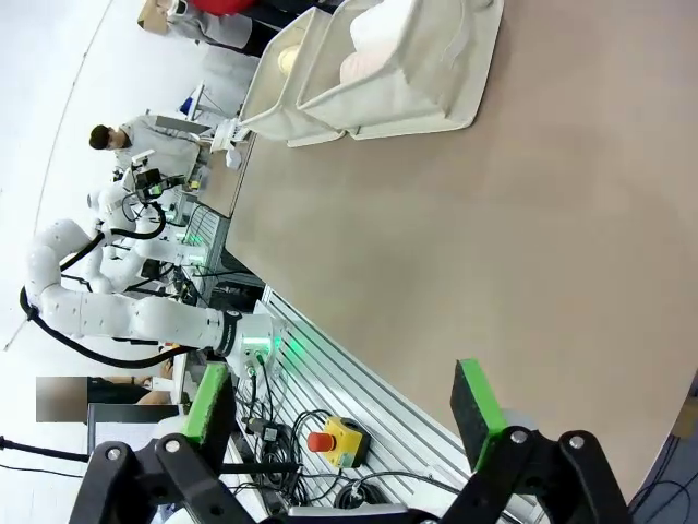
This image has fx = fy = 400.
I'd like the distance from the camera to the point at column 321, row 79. The point at column 321, row 79 sits about 60.3 centimetres away.
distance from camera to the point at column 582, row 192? Around 30.5 centimetres.
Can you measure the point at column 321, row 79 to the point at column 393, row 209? About 26.8 centimetres apart.
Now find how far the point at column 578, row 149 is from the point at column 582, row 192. It's about 4.5 centimetres.
